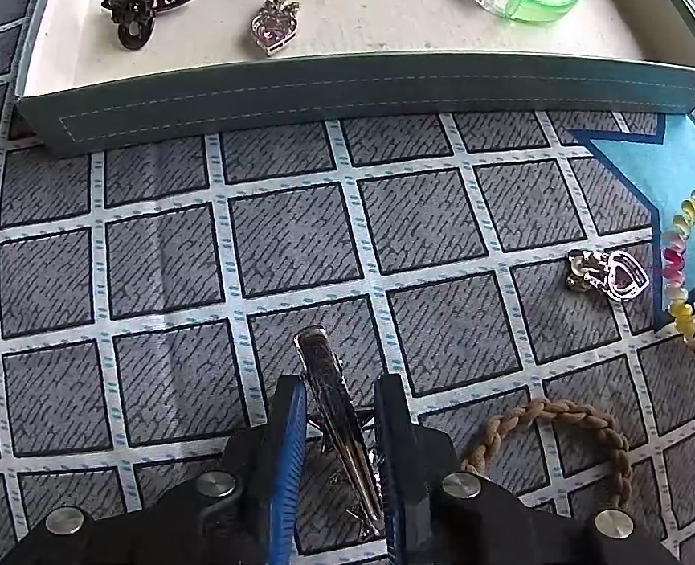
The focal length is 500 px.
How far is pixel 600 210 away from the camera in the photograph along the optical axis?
173 millimetres

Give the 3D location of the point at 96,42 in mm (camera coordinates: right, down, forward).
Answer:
(-105, -100, 171)

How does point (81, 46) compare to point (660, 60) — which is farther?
point (660, 60)

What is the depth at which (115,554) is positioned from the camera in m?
0.063

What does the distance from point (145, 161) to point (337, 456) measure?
0.116m

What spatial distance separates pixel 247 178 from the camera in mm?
161

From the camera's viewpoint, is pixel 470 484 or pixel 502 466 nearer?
pixel 470 484

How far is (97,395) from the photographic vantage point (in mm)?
135

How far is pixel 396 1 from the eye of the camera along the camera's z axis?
18.9cm

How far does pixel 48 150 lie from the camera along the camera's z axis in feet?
0.517

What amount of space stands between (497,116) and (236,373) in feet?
0.444

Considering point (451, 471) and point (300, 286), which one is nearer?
point (451, 471)

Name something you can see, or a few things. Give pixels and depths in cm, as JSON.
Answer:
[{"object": "silver hair clip", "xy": [337, 421], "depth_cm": 12.3}, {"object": "checked cloth", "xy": [15, 276], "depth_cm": 14.1}]

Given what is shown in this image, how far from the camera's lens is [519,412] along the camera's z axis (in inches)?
5.63

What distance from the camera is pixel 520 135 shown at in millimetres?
179

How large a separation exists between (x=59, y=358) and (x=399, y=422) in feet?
0.357

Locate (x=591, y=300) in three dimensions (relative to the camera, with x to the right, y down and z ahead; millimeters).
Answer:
(87, 7, 161)

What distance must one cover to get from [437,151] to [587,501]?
0.437 feet
